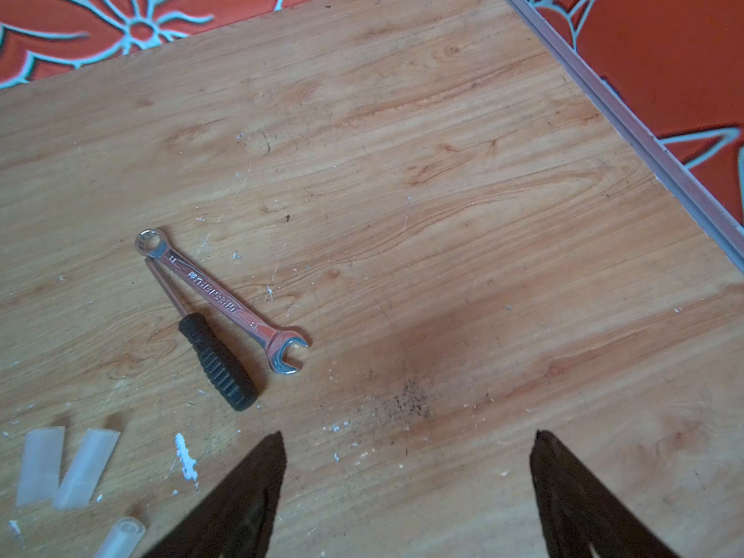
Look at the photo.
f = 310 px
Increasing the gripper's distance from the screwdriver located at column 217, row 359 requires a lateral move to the right.
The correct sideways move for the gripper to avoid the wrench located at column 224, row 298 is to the right.
